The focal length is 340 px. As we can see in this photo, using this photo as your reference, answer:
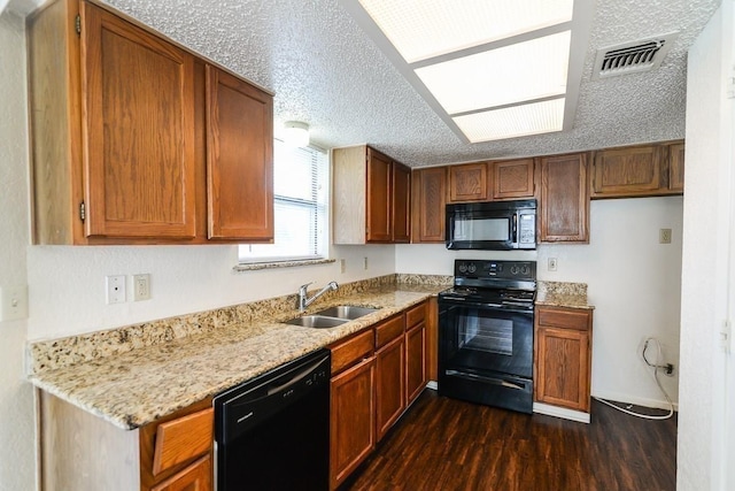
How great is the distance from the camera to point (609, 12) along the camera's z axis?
114cm

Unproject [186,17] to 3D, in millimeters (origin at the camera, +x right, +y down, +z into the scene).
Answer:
(-629, -791, 1194)

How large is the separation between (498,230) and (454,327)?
94 centimetres

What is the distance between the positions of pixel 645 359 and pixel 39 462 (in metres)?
3.87

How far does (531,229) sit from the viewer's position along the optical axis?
9.63ft

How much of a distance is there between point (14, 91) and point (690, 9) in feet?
7.50

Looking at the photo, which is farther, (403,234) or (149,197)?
(403,234)

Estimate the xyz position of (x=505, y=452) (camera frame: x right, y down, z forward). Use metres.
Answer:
(0.91, 1.35, 2.25)

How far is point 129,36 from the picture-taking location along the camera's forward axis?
3.90ft

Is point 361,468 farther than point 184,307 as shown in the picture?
Yes

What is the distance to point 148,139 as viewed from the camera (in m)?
1.25

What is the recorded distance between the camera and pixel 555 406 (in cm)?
268

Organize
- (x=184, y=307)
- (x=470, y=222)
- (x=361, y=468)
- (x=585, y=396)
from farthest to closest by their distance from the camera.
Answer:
(x=470, y=222), (x=585, y=396), (x=361, y=468), (x=184, y=307)

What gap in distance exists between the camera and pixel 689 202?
133 cm

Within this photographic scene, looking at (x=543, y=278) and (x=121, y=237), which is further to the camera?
(x=543, y=278)

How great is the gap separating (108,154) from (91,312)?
65 cm

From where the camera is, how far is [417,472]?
2059 millimetres

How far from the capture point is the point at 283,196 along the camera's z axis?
242 cm

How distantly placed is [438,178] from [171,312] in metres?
2.59

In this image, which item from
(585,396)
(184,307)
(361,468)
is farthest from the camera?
(585,396)

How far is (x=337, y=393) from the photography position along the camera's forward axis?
1781mm

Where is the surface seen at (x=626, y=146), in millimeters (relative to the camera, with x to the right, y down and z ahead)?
(2018, -770, 2676)

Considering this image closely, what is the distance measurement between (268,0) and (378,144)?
165 cm
